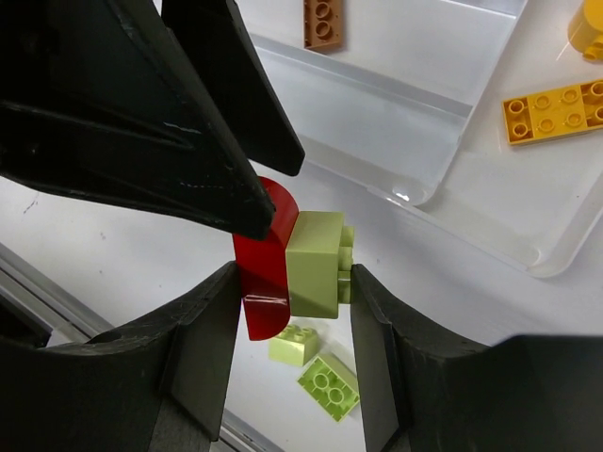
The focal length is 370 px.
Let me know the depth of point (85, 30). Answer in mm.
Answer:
94 millimeters
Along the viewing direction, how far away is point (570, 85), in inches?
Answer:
9.6 inches
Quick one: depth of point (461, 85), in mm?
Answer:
282 millimeters
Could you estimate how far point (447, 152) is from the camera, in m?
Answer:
0.286 meters
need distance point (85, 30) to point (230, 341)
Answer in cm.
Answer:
9.9 centimeters
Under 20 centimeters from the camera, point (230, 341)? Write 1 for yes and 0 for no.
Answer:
1
